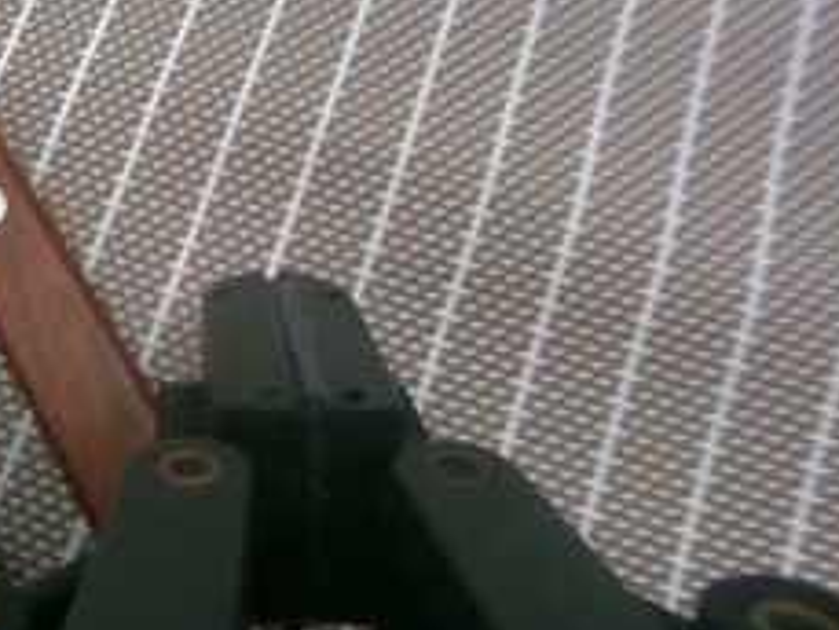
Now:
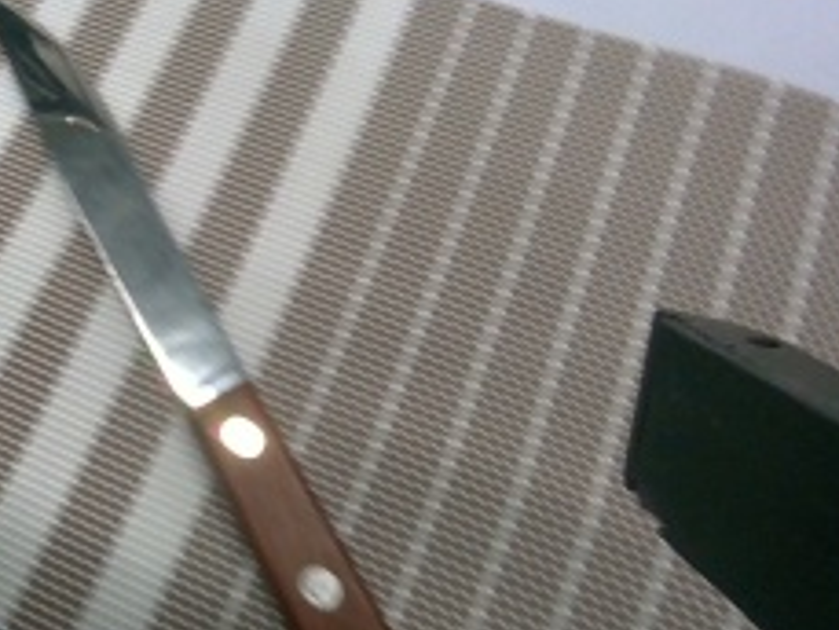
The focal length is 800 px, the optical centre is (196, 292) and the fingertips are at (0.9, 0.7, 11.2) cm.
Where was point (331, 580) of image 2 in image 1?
out of view
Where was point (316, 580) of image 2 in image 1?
out of view
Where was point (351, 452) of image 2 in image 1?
[52, 83]
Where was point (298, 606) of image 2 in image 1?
out of view
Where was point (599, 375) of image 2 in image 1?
out of view
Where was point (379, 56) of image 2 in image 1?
out of view
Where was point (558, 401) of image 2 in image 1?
[286, 10]
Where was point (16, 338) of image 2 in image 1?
out of view
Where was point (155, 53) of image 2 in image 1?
out of view
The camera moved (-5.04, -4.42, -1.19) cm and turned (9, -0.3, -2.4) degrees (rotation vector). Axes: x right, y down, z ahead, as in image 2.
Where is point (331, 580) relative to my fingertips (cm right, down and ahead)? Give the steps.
Same point in image 1: out of view, so can't triangulate
Depth ≈ 13.0 cm
Right of the camera = (x - centre x) * depth / focal length = (331 - 196) * 13.0 / 800 = 2.2 cm
Down from the camera = (y - centre y) * depth / focal length = (580 - 292) * 13.0 / 800 = 4.7 cm
From the fingertips = (right, down, depth) - fingertips = (2.2, 4.7, 13.0) - (0.9, 0.7, 11.2) = (1.3, 4.0, 1.8) cm
Between the fingers? no
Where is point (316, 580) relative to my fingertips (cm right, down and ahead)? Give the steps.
Same point in image 1: out of view, so can't triangulate
Depth ≈ 12.9 cm
Right of the camera = (x - centre x) * depth / focal length = (316 - 196) * 12.9 / 800 = 1.9 cm
Down from the camera = (y - centre y) * depth / focal length = (580 - 292) * 12.9 / 800 = 4.6 cm
From the fingertips = (right, down, depth) - fingertips = (1.9, 4.6, 12.9) - (0.9, 0.7, 11.2) = (1.0, 3.9, 1.7) cm
Between the fingers? no
